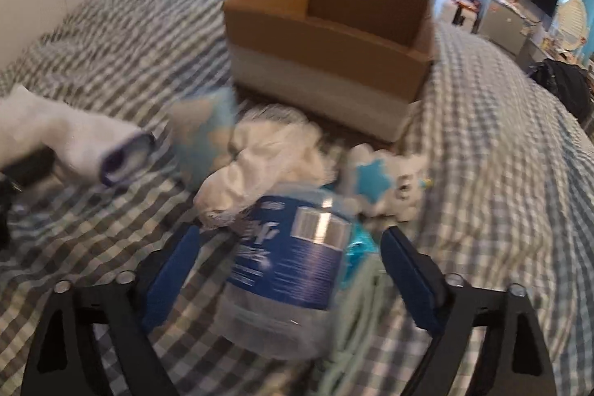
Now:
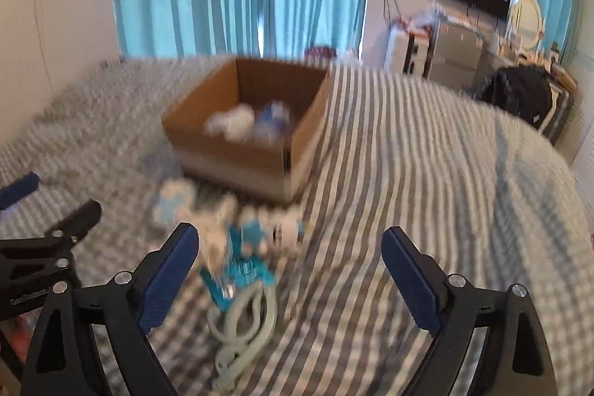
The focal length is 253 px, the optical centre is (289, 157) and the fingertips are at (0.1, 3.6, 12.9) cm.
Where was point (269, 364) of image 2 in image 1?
[369, 380]
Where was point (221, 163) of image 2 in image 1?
[307, 75]
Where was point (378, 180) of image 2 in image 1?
[486, 137]
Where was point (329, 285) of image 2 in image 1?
[449, 265]
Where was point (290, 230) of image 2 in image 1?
[416, 181]
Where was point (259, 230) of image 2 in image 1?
[380, 173]
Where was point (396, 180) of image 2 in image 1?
[502, 142]
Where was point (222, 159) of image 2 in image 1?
[310, 69]
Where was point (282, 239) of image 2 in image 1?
[411, 191]
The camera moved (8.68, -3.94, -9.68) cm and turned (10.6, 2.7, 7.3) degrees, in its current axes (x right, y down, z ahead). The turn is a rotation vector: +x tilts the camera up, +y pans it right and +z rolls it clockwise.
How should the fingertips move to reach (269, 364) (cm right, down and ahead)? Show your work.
In image 1: (369, 380)
Lens distortion: too large to triangulate
Depth by eye: about 17.6 cm
Right of the camera: about -1.9 cm
Down from the camera: about 19.4 cm
Offset = (right, down, depth) - fingertips = (-1.9, 19.4, 17.6) - (0.1, 3.6, 12.9) = (-2.0, 15.8, 4.7) cm
Between the fingers? no
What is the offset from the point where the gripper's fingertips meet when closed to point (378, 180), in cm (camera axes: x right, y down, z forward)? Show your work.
In image 1: (486, 137)
Lens distortion: too large to triangulate
Depth by eye: about 32.7 cm
Right of the camera: about 12.1 cm
Down from the camera: about 3.1 cm
Offset = (right, down, depth) - fingertips = (12.1, 3.1, 32.7) - (0.1, 3.6, 12.9) = (12.0, -0.5, 19.8) cm
Between the fingers? no
